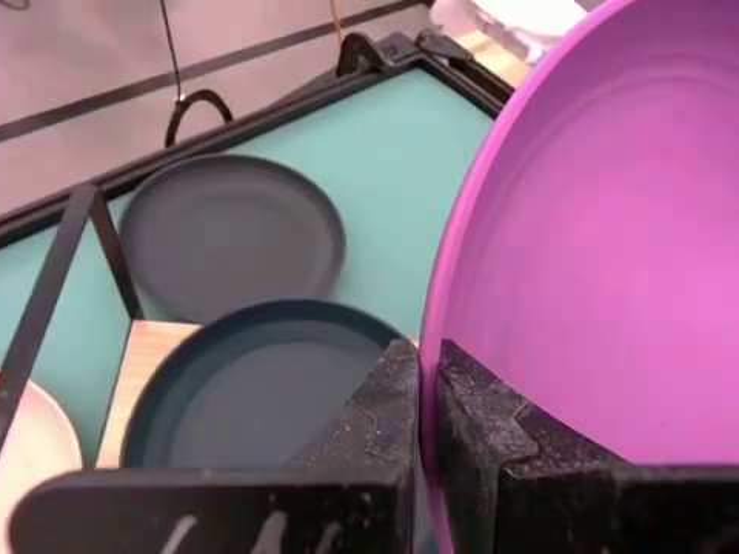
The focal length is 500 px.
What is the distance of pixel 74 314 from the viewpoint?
15.47 inches

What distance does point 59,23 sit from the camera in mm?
1997

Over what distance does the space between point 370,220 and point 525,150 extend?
40.4 cm

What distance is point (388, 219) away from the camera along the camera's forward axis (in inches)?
20.90

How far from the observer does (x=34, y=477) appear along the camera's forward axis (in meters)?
0.316

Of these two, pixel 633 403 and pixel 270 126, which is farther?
pixel 270 126

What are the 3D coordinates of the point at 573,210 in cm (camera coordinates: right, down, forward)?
(5.5, -1.8, 13.4)

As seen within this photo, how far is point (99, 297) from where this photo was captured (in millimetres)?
406

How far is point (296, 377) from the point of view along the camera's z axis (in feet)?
1.080

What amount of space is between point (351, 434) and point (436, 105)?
0.654 metres

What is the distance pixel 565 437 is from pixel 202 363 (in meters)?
0.286

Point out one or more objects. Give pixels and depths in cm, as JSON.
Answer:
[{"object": "dark blue plate", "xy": [254, 383], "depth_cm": 31.9}]

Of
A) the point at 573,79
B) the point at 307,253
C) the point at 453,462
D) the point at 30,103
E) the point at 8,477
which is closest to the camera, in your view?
the point at 453,462

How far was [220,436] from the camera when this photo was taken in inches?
11.62

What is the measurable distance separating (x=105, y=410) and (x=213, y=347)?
108mm

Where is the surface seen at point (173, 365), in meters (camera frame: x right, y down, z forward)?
(-0.119, 0.054, 0.303)

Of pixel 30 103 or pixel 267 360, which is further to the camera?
pixel 30 103

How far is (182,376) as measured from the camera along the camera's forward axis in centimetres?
30.8
